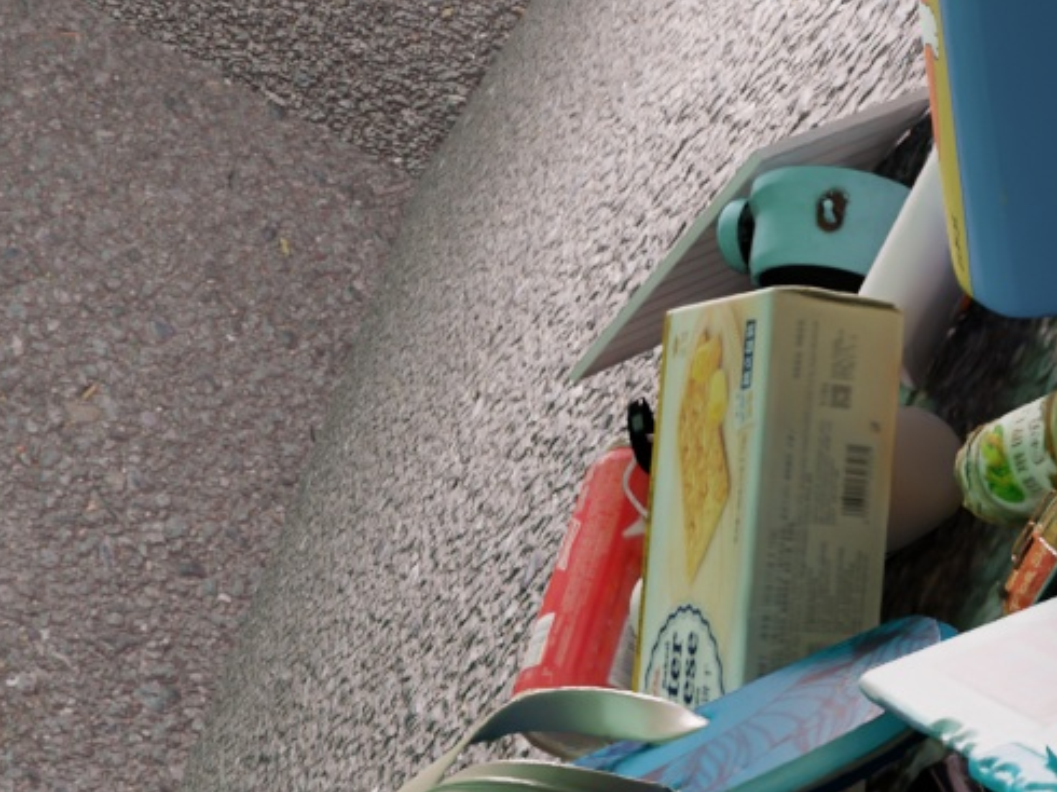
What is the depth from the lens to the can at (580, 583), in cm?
103.0
